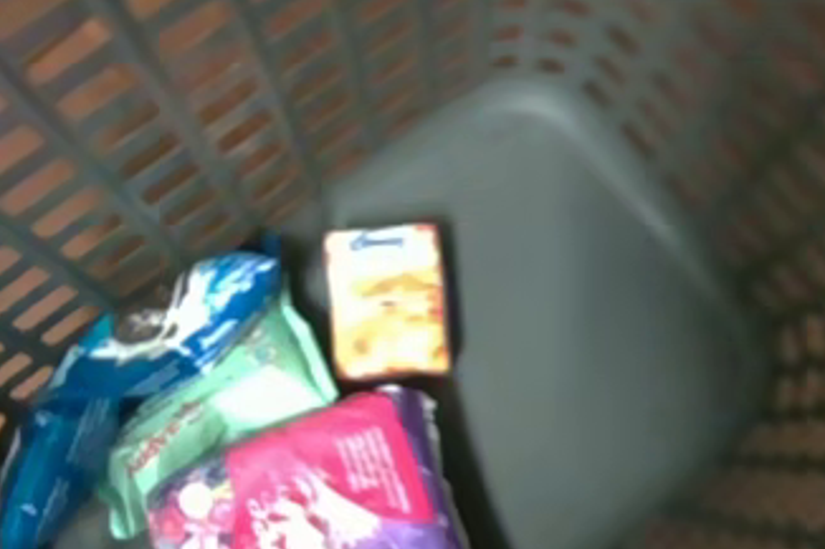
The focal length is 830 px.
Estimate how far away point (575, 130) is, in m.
0.443
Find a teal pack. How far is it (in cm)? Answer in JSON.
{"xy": [266, 383], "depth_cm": 37.3}
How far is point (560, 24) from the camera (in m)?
0.398
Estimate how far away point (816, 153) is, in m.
0.331
